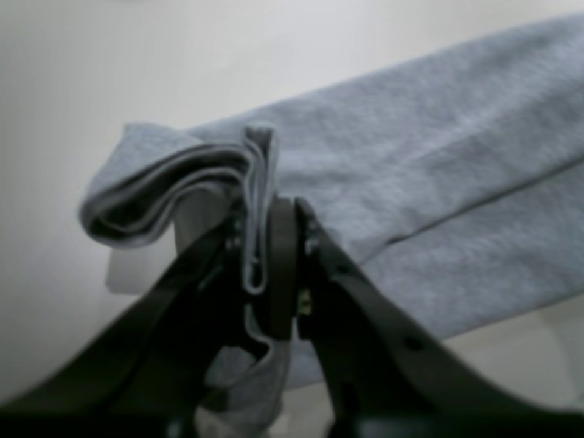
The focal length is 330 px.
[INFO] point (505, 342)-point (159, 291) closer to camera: point (159, 291)
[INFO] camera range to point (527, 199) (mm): 203
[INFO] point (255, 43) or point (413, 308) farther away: point (255, 43)
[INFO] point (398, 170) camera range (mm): 203
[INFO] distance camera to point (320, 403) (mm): 175
